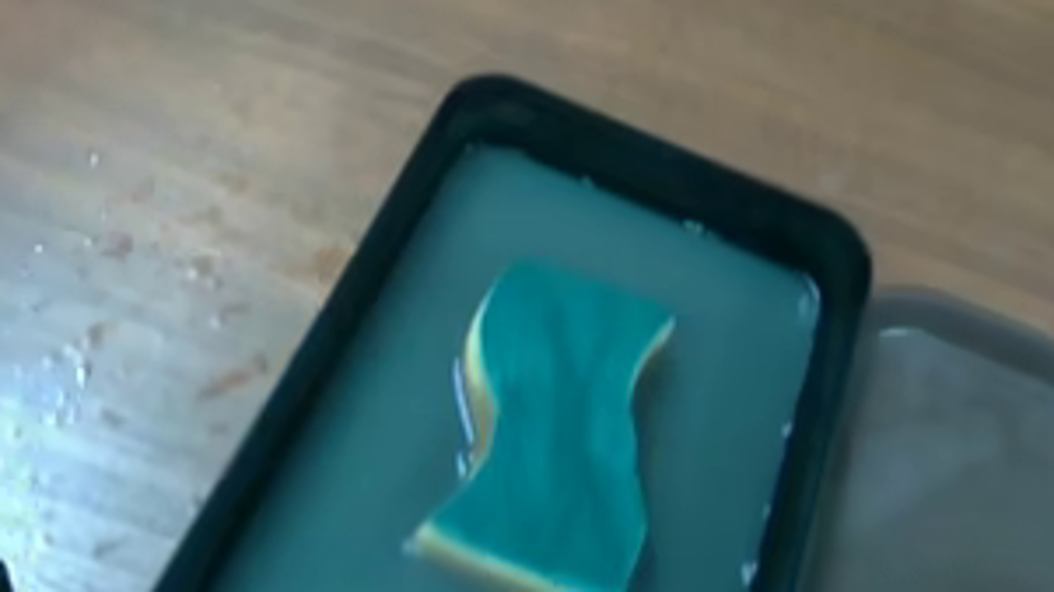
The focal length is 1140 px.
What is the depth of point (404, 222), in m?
0.46
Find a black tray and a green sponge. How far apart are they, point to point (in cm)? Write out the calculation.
Black tray: at (502, 113), depth ~ 48.0 cm
Green sponge: at (541, 527), depth ~ 37.3 cm
Gap across the image ~ 14.7 cm
Depth gap = 48.0 - 37.3 = 10.7 cm
Total distance = sqrt(gap across the image**2 + depth gap**2) = sqrt(14.7**2 + 10.7**2) = 18.2 cm
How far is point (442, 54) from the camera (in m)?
0.53
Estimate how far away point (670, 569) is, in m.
0.41
